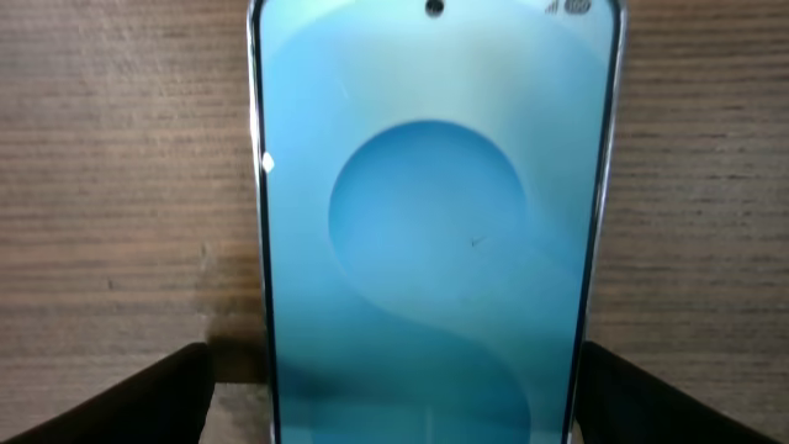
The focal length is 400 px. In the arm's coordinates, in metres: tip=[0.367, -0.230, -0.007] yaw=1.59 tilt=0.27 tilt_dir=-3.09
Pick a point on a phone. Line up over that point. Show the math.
Phone: pixel (434, 100)
Where the gripper would land: (391, 364)
Error right in the image ≈ 0.007 m
Error up in the image ≈ 0.059 m
Image right, in the arm's axes = (cos(yaw), sin(yaw)) = (cos(1.59), sin(1.59)) = (-0.019, 1.000)
Image up, in the arm's axes = (-sin(yaw), cos(yaw)) = (-1.000, -0.019)
Move = error right × image right + error up × image up = 0.007 × (-0.019, 1.000) + 0.059 × (-1.000, -0.019) = (-0.059, 0.006) m
Goal = tip + move = (0.367, -0.230) + (-0.059, 0.006) = (0.308, -0.224) m
Length of the move = √((-0.059)² + 0.006²) = 0.059 m
Lined up already (within 0.02 m)? 0.059 ≥ 0.02, so no
